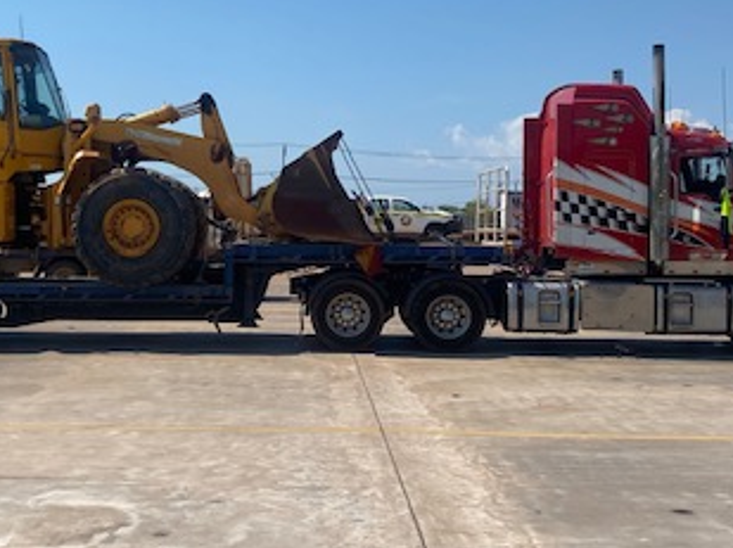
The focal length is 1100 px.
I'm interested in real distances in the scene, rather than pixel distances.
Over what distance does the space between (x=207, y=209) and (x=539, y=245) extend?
4631mm

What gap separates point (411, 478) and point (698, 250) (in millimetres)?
8497

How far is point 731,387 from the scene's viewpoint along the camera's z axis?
12.3m

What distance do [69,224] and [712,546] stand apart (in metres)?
10.7

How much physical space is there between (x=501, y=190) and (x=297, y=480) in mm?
9399

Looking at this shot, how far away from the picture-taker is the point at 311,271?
15.4 meters

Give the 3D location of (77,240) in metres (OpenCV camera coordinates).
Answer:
(-3.79, -0.44, 14.12)

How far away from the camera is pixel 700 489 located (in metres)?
7.55

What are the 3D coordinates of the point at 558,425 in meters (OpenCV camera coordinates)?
(1.66, 1.32, 9.78)

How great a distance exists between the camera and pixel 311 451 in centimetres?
841

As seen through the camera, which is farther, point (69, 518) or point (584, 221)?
point (584, 221)

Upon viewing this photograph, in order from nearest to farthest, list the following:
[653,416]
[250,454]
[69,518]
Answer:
[69,518] → [250,454] → [653,416]

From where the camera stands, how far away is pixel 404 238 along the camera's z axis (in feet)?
49.8

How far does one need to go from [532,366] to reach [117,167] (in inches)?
243

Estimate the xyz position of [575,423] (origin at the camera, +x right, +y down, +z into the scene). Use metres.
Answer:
(1.83, 1.32, 9.90)

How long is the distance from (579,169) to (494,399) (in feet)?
15.4

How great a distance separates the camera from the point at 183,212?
1425cm

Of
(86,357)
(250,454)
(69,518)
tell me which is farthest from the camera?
(86,357)

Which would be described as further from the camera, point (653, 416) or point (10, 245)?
point (10, 245)

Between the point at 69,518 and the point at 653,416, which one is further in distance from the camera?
the point at 653,416

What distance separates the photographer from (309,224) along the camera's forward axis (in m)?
14.8

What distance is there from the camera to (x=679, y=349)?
1597 cm

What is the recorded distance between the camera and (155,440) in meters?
8.70
